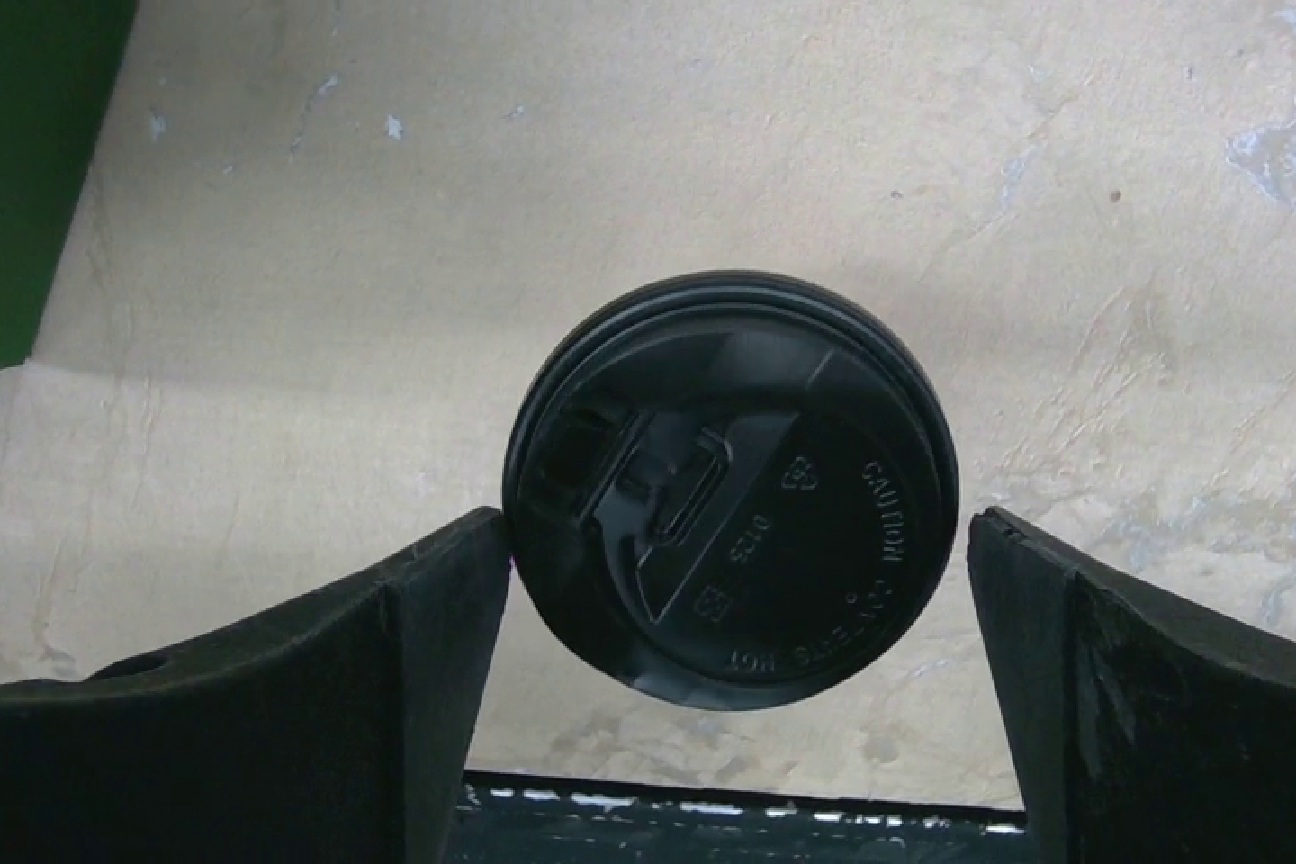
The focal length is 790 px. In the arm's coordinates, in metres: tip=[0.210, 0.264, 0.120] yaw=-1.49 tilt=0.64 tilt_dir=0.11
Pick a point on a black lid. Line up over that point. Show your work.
Black lid: at (735, 486)
Spot straight below the gripper: (738, 524)
Error right in the image ≈ -0.001 m
Error up in the image ≈ 0.010 m
Image right, in the arm's axes = (cos(yaw), sin(yaw)) = (cos(-1.49), sin(-1.49)) = (0.081, -0.997)
Image up, in the arm's axes = (-sin(yaw), cos(yaw)) = (0.997, 0.081)
Move = error right × image right + error up × image up = -0.001 × (0.081, -0.997) + 0.010 × (0.997, 0.081) = (0.010, 0.002) m
Target = tip + move = (0.210, 0.264) + (0.010, 0.002) = (0.220, 0.266) m
Distance to move = √(0.010² + 0.002²) = 0.010 m
Lined up before moving (within 0.02 m)? 0.010 < 0.02, so yes
